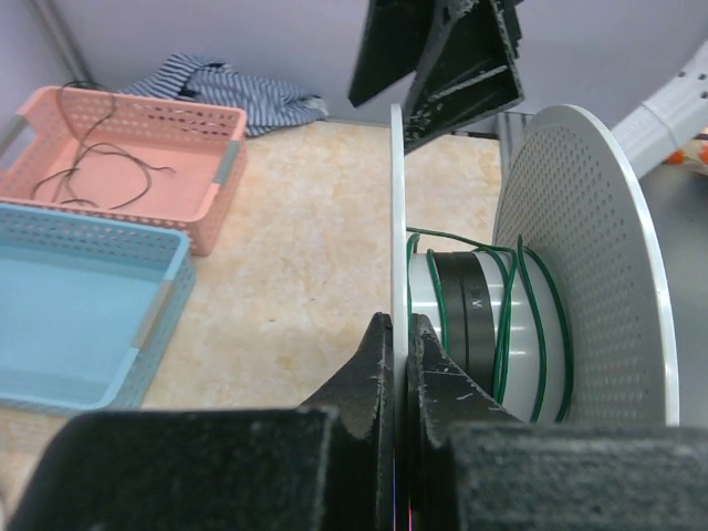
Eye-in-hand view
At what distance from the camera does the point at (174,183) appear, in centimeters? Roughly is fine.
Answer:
It's 72 centimeters away.
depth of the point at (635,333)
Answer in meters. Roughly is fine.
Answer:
0.12 meters, roughly.
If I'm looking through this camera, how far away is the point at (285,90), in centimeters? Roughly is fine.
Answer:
81 centimeters or so.
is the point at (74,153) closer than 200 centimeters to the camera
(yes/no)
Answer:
Yes
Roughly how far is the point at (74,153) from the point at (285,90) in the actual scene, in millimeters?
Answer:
Somewhere around 331 millimeters.
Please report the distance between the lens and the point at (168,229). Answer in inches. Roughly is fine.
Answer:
It's roughly 23 inches from the lens.
